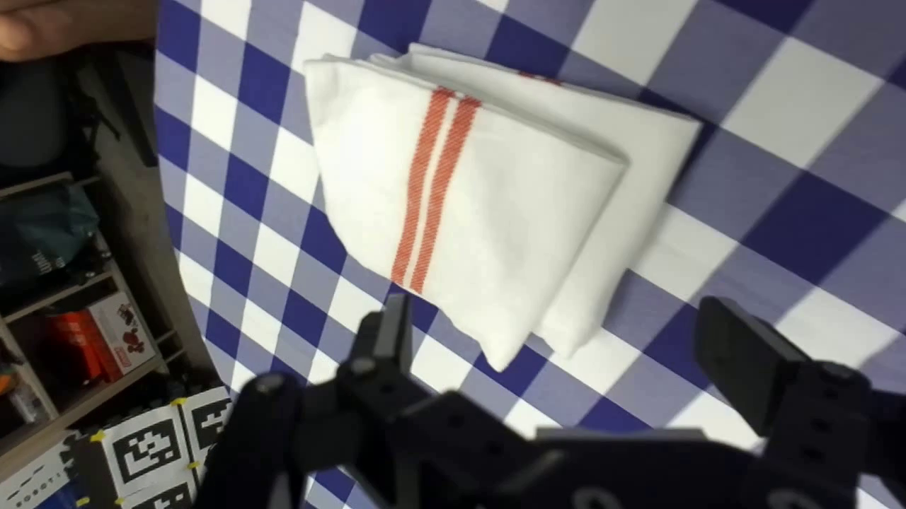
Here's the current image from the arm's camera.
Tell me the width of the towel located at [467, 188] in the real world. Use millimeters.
180 millimeters
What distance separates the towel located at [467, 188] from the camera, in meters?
0.289 meters
